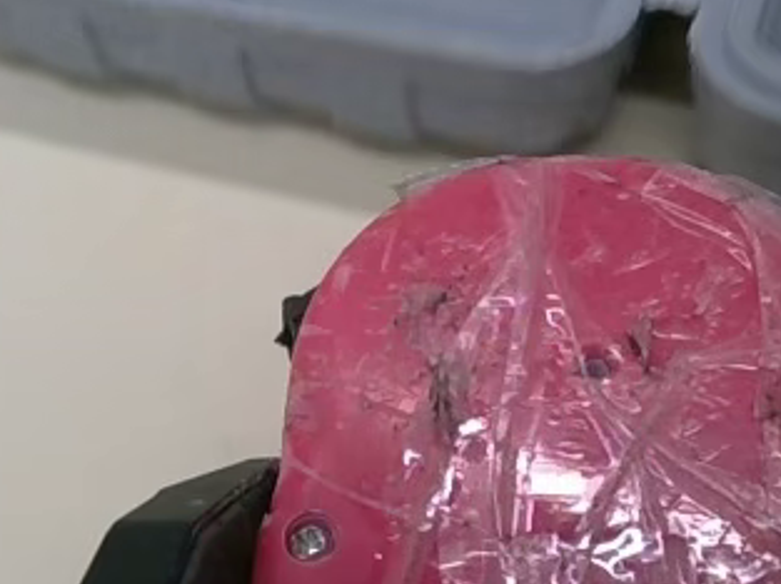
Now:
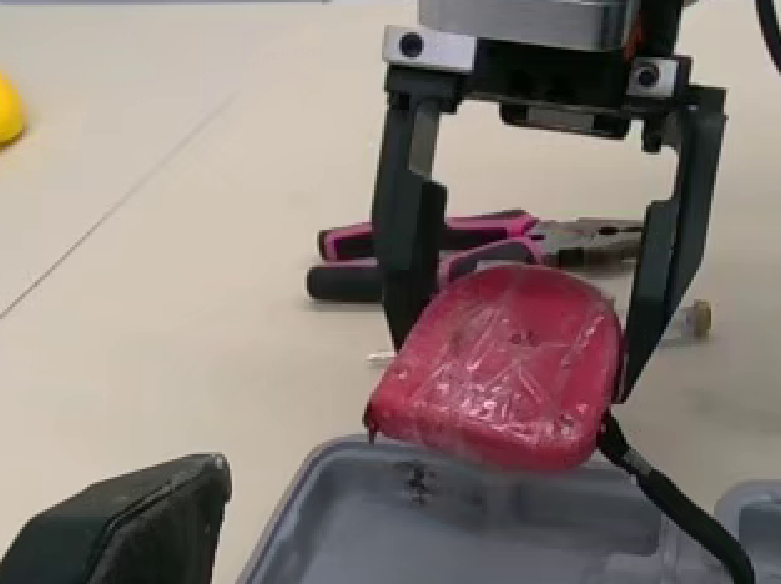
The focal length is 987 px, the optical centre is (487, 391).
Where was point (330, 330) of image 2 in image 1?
out of view
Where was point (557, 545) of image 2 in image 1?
out of view
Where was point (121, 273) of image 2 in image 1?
out of view
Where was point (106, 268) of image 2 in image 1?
out of view
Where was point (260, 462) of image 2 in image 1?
out of view
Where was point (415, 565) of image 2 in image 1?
out of view
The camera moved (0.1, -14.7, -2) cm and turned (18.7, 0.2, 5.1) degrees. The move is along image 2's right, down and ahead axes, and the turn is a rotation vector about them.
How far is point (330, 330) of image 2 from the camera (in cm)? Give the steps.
In image 1: out of view, so can't triangulate
Estimated depth ≈ 39.9 cm
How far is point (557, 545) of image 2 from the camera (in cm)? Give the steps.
In image 1: out of view, so can't triangulate
Estimated depth ≈ 29.0 cm
